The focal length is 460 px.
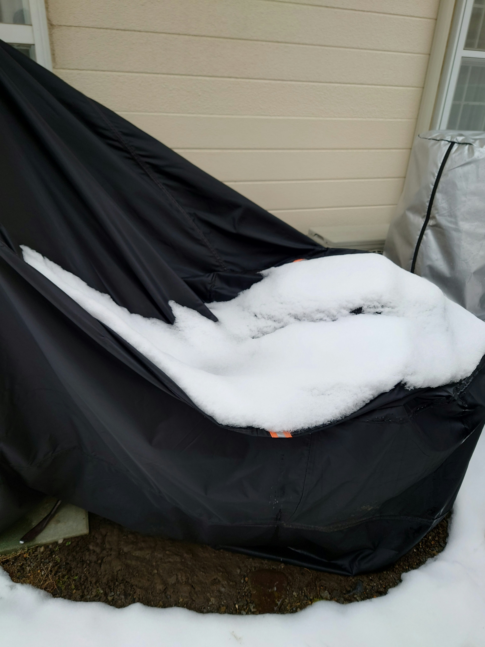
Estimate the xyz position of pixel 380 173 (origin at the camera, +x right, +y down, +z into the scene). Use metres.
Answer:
(0.63, -0.69, 2.09)

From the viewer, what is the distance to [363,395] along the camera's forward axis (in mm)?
1021

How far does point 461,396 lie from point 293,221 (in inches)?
45.4

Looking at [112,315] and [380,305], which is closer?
[112,315]

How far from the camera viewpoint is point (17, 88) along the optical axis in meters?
1.07

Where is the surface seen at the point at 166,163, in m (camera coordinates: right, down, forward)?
(-0.22, -0.47, 1.34)

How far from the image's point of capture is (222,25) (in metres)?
1.63

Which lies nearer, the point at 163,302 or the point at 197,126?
the point at 163,302

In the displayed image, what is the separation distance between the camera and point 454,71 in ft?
6.30

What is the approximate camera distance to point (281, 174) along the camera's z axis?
1.92m

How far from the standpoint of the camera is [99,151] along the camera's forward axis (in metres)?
1.23

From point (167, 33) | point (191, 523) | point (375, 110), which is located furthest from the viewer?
point (375, 110)

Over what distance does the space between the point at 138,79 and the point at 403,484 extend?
1555 mm

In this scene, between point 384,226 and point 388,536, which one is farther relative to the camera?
point 384,226

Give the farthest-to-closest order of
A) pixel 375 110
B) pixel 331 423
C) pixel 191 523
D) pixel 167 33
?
1. pixel 375 110
2. pixel 167 33
3. pixel 191 523
4. pixel 331 423

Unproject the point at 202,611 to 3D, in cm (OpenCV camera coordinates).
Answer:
(-10, 73, 115)

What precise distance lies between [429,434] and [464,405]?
0.11 m

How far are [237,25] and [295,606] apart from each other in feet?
6.13

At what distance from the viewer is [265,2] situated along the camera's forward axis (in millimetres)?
1652

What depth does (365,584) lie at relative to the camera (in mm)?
1232

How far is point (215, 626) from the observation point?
1.10 metres

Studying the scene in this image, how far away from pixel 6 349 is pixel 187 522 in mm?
628

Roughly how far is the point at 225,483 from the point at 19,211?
2.61 feet
